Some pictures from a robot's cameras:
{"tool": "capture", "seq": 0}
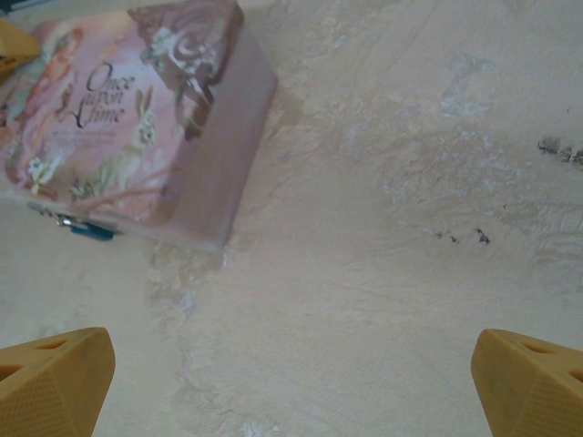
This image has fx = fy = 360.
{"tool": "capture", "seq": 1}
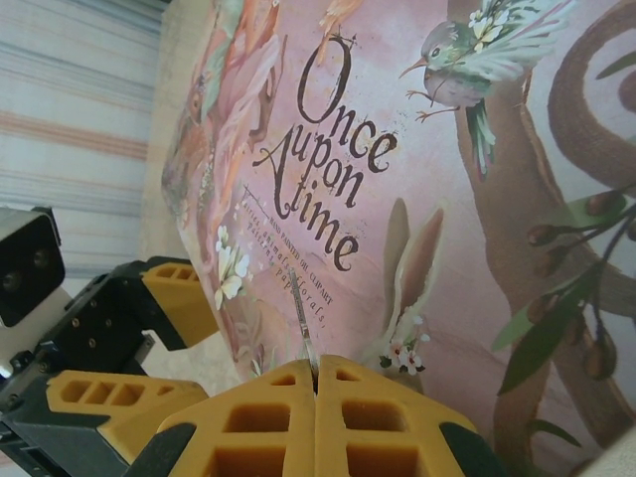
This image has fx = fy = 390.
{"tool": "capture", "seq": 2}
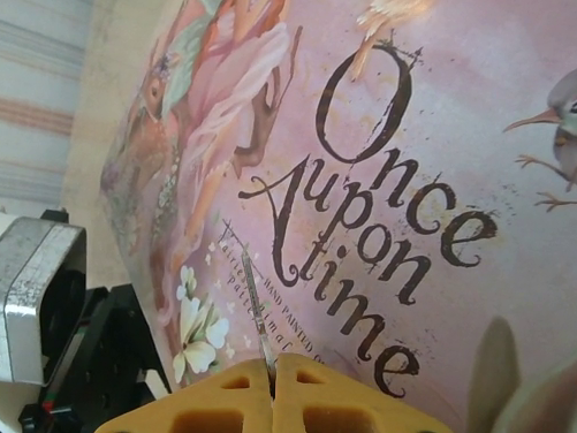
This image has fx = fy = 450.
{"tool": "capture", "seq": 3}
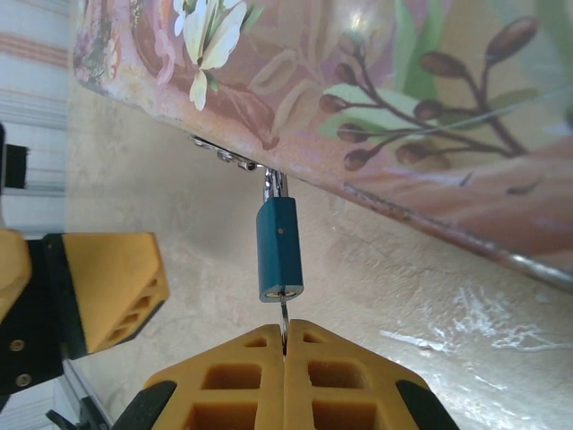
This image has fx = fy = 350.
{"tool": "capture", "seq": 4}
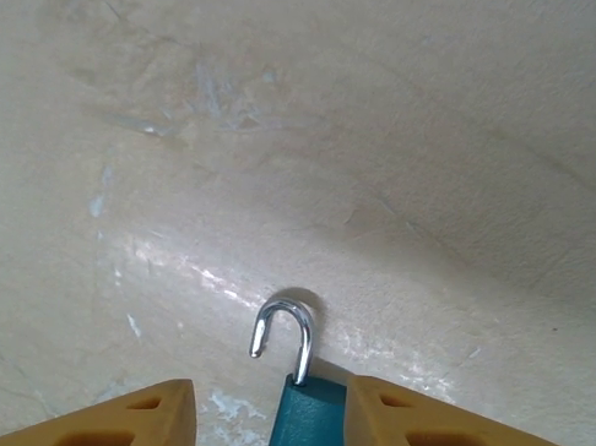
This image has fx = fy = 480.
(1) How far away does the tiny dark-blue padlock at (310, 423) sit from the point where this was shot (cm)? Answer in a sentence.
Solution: The tiny dark-blue padlock at (310, 423) sits about 14.3 centimeters away.
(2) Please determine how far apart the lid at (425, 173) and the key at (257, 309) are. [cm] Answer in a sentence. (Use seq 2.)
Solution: I get 5.4 centimeters.
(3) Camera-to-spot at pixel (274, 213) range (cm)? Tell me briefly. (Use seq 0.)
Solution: 28.2 centimeters, roughly.
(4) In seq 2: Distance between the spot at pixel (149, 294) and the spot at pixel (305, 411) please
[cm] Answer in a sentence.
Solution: My estimate is 11.3 centimeters.
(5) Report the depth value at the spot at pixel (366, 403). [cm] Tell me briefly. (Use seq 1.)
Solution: 7.3 centimeters or so.
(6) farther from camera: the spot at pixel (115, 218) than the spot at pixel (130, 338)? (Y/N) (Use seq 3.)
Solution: Y.
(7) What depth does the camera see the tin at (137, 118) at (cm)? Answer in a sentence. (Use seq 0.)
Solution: I'd say 24.8 centimeters.
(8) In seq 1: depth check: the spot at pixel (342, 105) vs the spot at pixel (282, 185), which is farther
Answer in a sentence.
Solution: It's the spot at pixel (282, 185).
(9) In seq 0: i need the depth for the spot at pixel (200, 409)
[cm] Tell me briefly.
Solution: 25.0 centimeters or so.
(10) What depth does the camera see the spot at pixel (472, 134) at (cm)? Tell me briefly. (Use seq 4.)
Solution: Depth: 12.6 centimeters.
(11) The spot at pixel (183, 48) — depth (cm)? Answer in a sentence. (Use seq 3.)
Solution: I'd say 8.9 centimeters.
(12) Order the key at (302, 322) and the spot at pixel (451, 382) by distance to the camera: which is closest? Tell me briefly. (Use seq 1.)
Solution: The spot at pixel (451, 382), I think.
